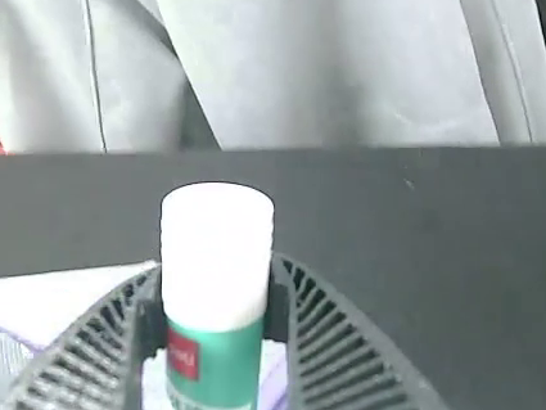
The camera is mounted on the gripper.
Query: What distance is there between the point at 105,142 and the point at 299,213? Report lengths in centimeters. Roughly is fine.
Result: about 43 cm
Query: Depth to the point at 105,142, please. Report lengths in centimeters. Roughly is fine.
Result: about 77 cm
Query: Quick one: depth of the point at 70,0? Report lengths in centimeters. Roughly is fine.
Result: about 63 cm
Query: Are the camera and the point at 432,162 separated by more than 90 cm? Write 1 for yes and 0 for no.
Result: 0
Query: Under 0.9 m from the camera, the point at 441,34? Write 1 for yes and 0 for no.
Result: 1
